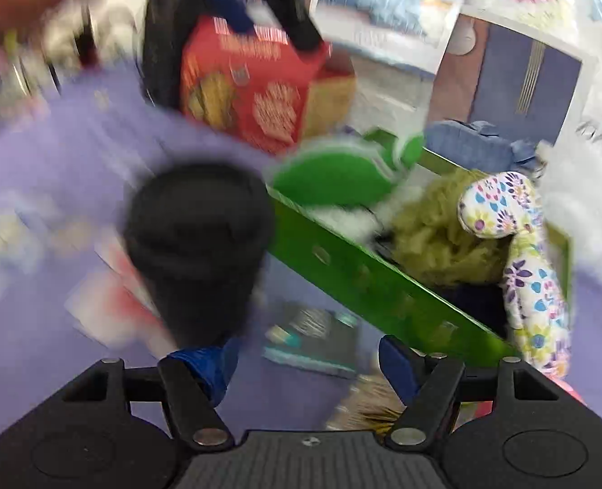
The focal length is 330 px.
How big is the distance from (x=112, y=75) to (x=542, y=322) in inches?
31.88

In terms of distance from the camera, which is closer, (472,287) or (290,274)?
(472,287)

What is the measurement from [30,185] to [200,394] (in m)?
0.405

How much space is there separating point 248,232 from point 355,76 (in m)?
0.369

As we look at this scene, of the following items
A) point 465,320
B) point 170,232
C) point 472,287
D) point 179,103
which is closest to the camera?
point 170,232

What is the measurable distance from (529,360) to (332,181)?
0.178m

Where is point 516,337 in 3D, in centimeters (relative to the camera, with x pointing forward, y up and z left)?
(15.7, -5.2, -12.2)

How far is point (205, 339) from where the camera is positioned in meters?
0.177

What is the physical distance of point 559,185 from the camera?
0.316 m

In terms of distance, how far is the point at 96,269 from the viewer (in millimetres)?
248

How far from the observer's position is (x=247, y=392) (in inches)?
8.17

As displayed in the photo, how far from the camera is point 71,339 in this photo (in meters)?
0.198

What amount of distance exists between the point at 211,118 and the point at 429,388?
0.462 m

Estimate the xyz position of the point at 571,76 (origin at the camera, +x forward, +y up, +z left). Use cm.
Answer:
(23.2, 18.0, -27.8)

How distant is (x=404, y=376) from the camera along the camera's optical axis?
0.316ft

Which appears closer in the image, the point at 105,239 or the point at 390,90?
the point at 105,239

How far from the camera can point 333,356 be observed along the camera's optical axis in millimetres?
238

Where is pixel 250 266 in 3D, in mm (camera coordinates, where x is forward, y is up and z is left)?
(148, -9, 22)

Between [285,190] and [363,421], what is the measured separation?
0.171m

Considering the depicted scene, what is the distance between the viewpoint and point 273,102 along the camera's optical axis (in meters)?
0.378

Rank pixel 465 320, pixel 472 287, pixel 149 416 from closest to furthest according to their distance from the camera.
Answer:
1. pixel 149 416
2. pixel 465 320
3. pixel 472 287

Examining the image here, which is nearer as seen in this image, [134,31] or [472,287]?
[472,287]

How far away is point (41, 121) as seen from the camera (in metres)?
0.428
